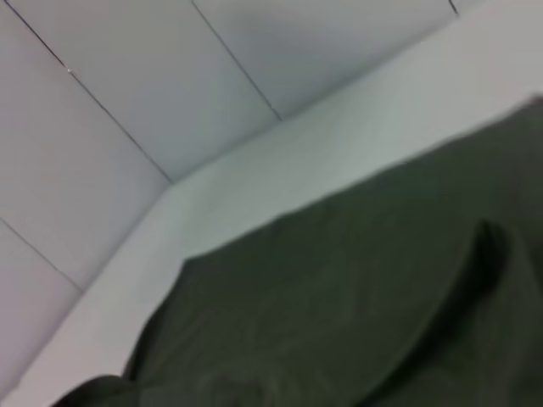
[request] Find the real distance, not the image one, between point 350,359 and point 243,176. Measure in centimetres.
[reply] 63.5
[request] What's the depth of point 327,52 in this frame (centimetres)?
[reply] 99.4
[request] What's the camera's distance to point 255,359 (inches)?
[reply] 18.4
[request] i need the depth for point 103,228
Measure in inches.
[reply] 45.9
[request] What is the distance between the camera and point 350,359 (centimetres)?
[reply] 38.3
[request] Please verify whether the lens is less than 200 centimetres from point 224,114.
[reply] yes
